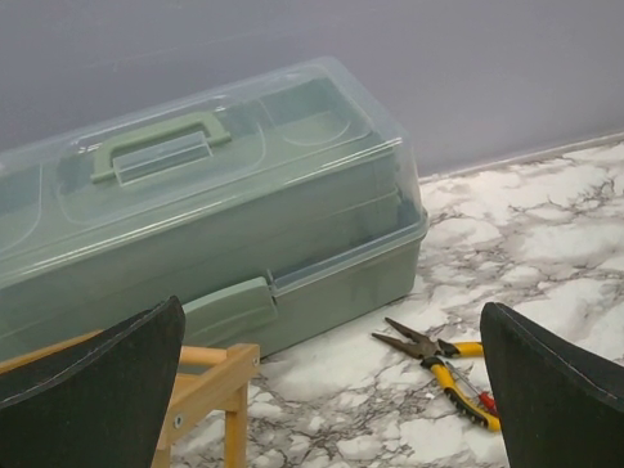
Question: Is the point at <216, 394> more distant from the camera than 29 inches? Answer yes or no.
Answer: no

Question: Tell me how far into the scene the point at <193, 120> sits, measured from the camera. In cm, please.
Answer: about 48.7 centimetres

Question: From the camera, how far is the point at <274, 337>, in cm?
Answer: about 50.8 centimetres

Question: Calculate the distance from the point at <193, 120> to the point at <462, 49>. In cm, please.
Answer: about 33.0 centimetres

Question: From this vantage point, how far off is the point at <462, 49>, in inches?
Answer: about 23.4 inches

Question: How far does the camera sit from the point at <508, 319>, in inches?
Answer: about 4.8 inches

